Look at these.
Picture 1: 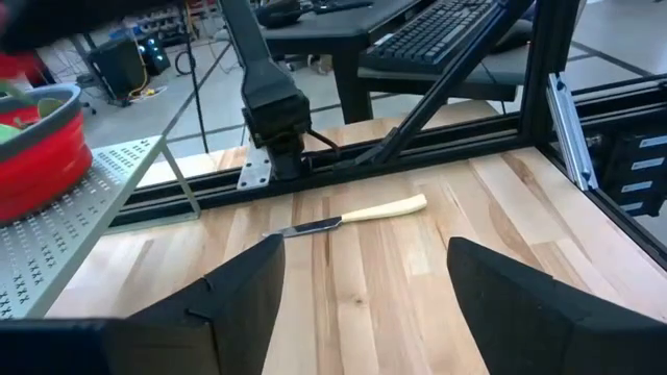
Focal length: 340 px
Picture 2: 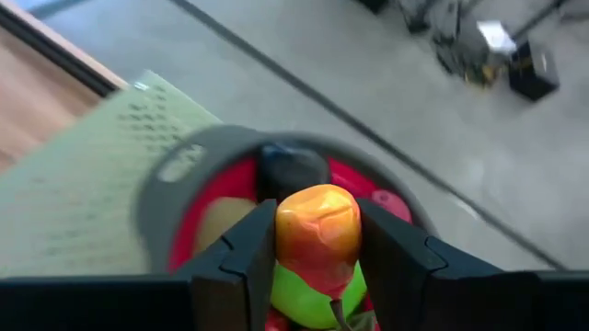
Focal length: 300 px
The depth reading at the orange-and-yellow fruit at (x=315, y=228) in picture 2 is 8.7 cm.
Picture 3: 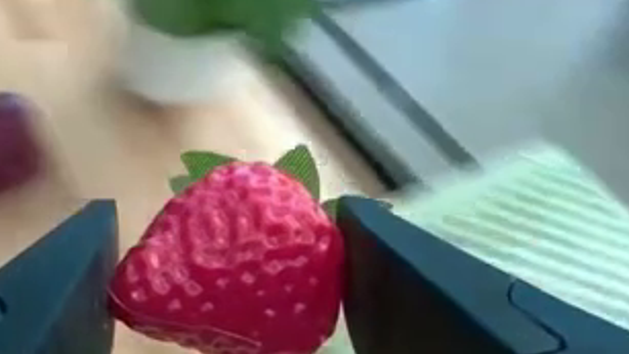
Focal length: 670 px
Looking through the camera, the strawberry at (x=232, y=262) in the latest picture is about 9.3 cm away.
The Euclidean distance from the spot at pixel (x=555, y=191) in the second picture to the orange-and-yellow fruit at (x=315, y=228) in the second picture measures 276.9 cm.
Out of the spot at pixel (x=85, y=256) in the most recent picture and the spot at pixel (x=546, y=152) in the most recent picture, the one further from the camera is the spot at pixel (x=546, y=152) in the most recent picture.
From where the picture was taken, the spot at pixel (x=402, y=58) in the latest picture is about 227.4 cm away.
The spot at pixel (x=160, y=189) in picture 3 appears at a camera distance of 48.1 cm.
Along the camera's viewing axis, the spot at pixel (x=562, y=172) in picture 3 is 41.7 cm out.
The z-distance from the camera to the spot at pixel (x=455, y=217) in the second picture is 170.3 cm.
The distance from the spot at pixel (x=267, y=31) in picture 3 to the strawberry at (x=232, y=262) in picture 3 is 33.8 cm.
